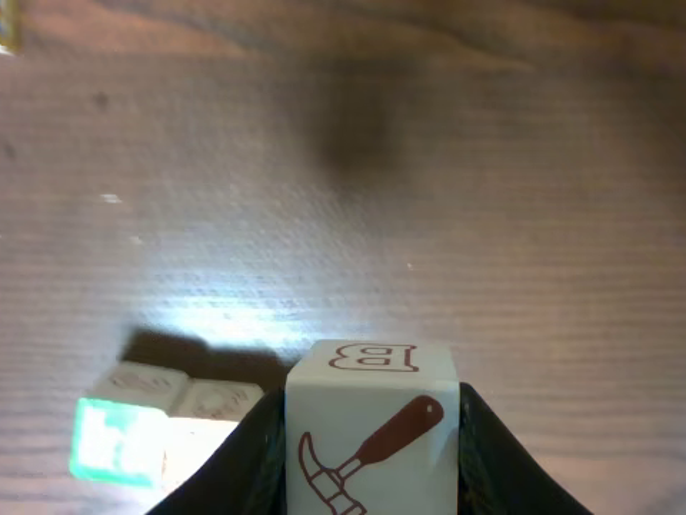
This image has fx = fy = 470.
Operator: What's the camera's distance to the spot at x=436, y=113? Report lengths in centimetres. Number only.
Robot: 17.7
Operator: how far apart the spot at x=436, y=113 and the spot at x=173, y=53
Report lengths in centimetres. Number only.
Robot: 9.9
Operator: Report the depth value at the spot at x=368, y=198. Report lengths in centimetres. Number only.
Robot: 18.1
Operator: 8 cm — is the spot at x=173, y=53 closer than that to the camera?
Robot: Nope
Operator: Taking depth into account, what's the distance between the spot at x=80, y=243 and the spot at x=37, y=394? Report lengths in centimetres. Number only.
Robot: 6.4
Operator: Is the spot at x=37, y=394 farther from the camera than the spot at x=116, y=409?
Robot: Yep
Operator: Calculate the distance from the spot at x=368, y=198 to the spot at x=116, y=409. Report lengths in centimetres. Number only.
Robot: 11.6
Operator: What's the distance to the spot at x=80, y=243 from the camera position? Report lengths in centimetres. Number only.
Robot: 17.9
